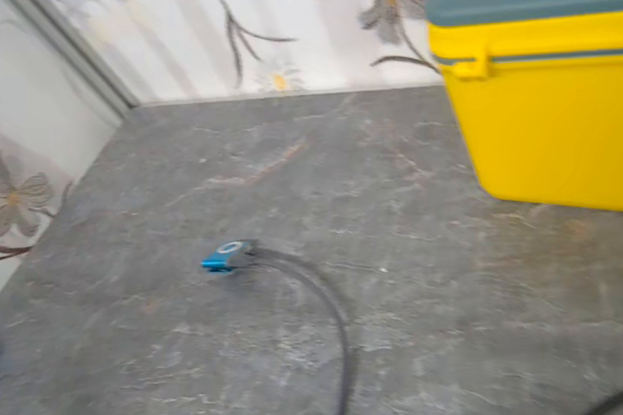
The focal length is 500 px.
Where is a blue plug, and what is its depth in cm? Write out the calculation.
Position in the image: (233, 256)
Edge pixels: (203, 267), (255, 247)
Apparent size = √((255 − 203)² + (267 − 247)²) = 56 px
True size ≈ 5.1 cm
Depth = focal length × true size ÷ apparent size = 500 × 5.1 ÷ 56 = 45.5 cm
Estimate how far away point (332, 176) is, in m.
0.495
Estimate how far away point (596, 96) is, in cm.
27.1
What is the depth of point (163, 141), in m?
0.684
